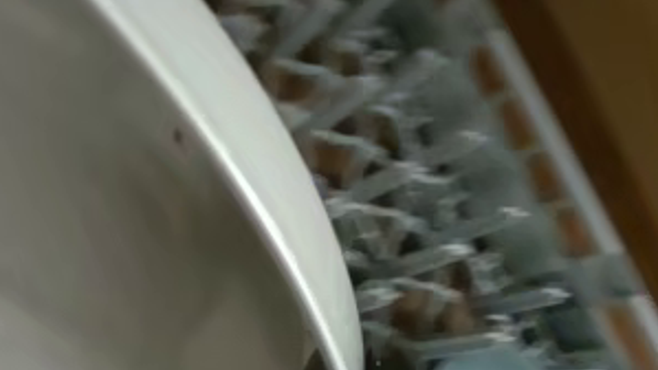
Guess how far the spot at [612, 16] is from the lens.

About 55.6 centimetres

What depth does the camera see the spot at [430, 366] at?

About 45.5 centimetres

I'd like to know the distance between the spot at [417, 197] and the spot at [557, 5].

About 23.6 centimetres

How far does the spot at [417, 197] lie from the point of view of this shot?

About 49.5 centimetres

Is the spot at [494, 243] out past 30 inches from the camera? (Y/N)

N

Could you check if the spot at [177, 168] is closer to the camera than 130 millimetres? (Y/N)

Y

